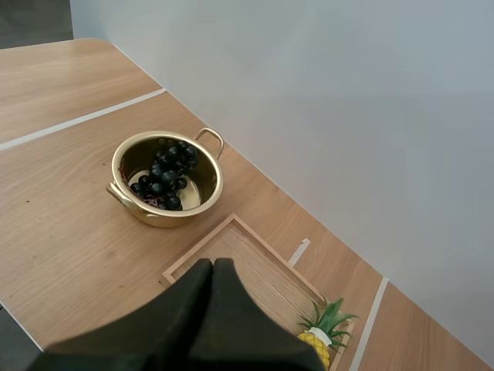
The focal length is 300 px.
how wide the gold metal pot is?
161 millimeters
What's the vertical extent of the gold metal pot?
93 millimeters
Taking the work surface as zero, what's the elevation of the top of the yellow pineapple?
71 millimeters
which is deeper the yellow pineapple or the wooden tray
the wooden tray
